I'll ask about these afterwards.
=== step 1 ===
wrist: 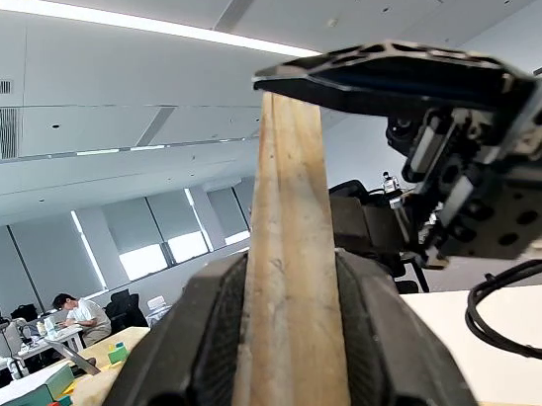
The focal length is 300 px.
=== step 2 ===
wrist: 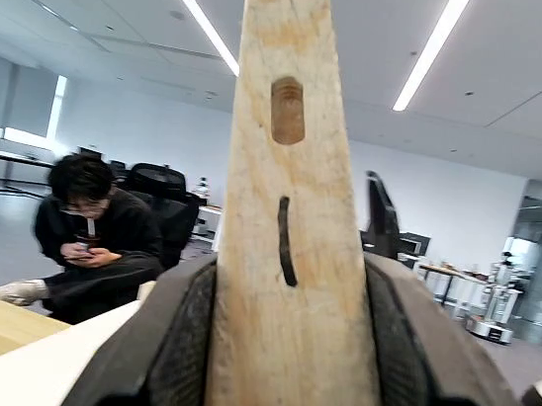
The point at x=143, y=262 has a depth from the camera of 114.6 centimeters.
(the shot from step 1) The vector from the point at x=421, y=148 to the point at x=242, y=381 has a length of 13.9 centimeters.
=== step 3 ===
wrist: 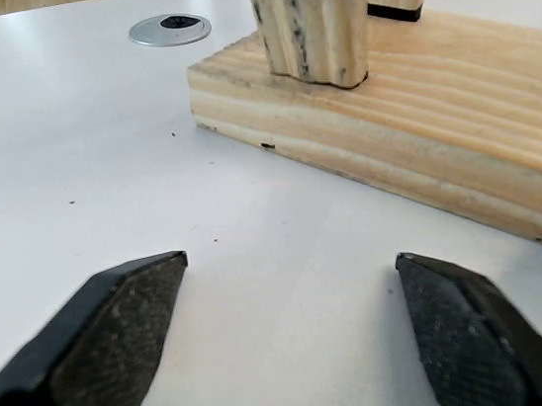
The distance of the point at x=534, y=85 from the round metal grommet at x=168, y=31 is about 24.9 centimeters.
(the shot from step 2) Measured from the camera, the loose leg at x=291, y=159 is 9.5 centimeters away.
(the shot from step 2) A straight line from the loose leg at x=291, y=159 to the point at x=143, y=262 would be 118.4 centimeters long.
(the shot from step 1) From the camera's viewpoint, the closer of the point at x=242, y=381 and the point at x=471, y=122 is the point at x=242, y=381.
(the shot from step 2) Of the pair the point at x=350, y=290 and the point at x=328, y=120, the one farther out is the point at x=328, y=120.
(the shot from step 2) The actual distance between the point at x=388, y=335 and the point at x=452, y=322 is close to 1.4 centimeters.
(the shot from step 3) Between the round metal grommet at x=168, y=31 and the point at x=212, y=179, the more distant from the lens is the round metal grommet at x=168, y=31.
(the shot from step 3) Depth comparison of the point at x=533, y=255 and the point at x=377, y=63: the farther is the point at x=377, y=63.
